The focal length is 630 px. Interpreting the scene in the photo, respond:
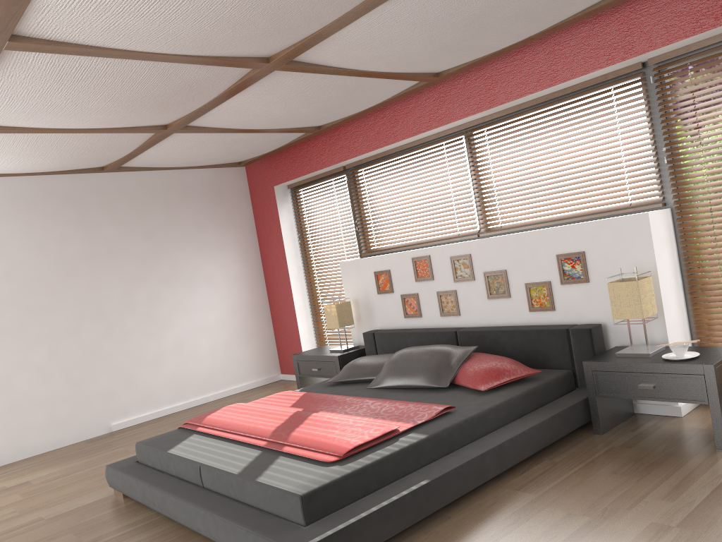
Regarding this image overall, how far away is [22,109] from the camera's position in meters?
3.46

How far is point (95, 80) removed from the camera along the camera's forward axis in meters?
3.20

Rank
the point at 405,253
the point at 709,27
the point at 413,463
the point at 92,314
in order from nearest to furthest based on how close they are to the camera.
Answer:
1. the point at 413,463
2. the point at 709,27
3. the point at 405,253
4. the point at 92,314

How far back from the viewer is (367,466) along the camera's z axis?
2785mm

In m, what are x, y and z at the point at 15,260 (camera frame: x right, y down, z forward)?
(-3.00, -0.09, 5.43)

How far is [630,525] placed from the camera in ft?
8.13

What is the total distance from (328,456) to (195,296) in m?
3.92

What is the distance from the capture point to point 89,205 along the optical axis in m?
5.87

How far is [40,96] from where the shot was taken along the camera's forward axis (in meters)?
3.29

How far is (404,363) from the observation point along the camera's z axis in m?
4.21

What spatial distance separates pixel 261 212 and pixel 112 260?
1.66 metres

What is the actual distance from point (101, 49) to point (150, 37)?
275 millimetres

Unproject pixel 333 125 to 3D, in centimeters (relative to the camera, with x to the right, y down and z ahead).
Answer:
(-24, -124, 536)

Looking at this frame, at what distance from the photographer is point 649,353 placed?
3405 mm

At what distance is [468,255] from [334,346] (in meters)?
1.86

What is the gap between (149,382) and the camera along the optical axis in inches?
240

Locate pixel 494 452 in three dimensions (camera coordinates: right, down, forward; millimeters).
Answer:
(659, 896, 3085)

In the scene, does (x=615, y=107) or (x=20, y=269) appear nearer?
(x=615, y=107)

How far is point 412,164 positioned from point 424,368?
1991 millimetres

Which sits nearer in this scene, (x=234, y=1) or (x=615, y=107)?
(x=234, y=1)

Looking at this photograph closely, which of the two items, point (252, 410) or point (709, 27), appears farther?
point (252, 410)

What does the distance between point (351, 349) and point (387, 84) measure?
234 cm

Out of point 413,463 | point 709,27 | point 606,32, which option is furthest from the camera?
point 606,32
